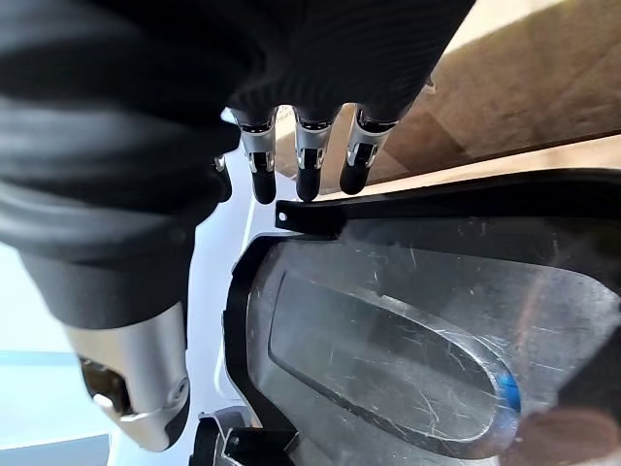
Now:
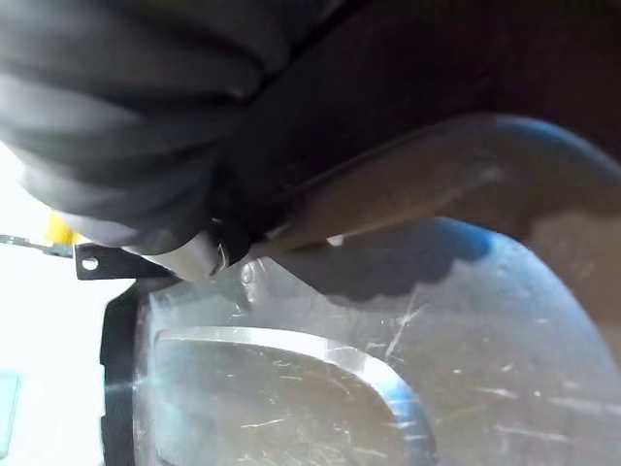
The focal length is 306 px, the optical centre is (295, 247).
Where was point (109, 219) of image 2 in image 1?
moved
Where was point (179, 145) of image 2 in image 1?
on the gripper
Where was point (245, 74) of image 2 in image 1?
on the gripper
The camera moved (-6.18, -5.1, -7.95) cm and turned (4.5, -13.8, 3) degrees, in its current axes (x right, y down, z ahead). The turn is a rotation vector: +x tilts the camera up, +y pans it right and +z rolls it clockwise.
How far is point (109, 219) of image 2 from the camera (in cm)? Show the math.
In image 1: it moved, so can't triangulate
Depth ~ 9.1 cm
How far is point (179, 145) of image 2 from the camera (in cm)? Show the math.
In image 1: it moves with the camera, so can't triangulate
Depth ~ 6.2 cm
